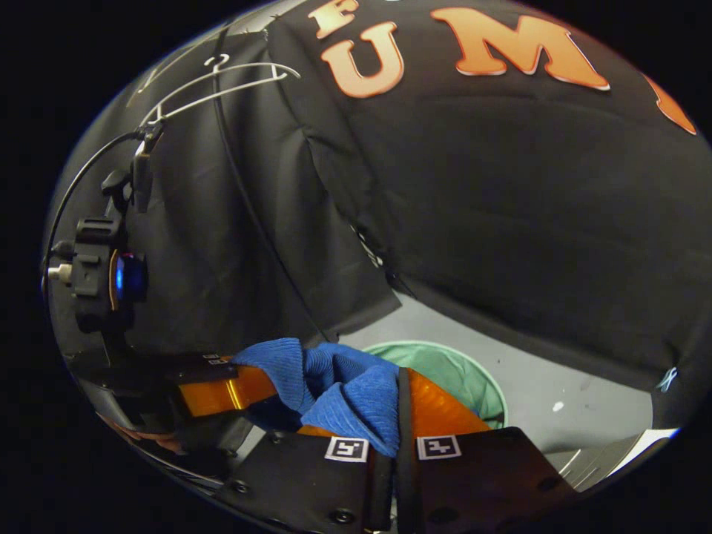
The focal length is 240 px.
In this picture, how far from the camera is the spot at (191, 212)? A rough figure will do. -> 70 cm
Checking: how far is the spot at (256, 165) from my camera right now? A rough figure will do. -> 80 cm
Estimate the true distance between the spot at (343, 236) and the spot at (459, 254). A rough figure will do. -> 52 cm
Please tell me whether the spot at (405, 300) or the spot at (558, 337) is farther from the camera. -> the spot at (405, 300)
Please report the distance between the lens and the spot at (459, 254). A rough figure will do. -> 79 cm
